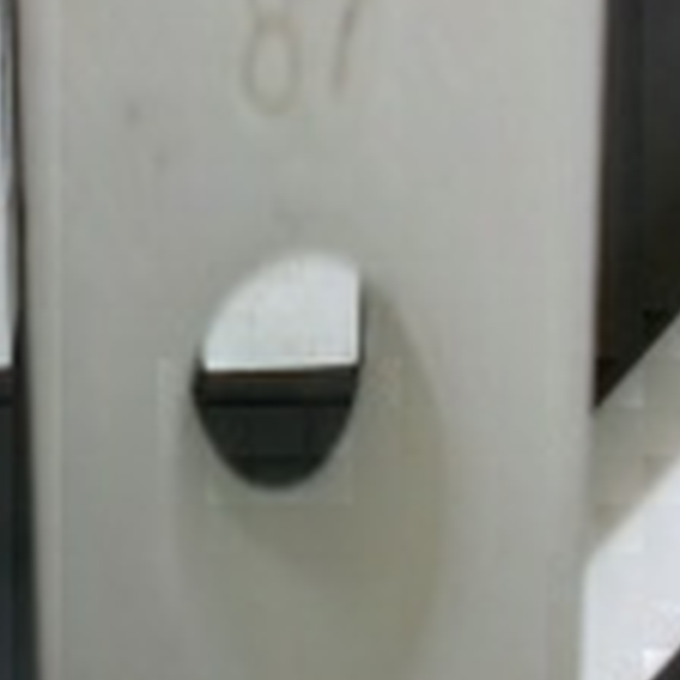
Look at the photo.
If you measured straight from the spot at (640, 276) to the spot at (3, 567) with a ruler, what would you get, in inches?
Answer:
~5.8 in
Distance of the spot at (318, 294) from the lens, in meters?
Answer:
About 0.210 m.
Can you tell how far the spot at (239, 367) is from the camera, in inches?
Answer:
8.3 in from the camera.
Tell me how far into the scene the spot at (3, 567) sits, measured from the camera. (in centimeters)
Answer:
It's 21.2 cm away.
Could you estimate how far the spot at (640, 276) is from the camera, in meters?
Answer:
It's about 0.225 m away.
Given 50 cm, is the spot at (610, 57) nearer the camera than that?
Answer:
Yep
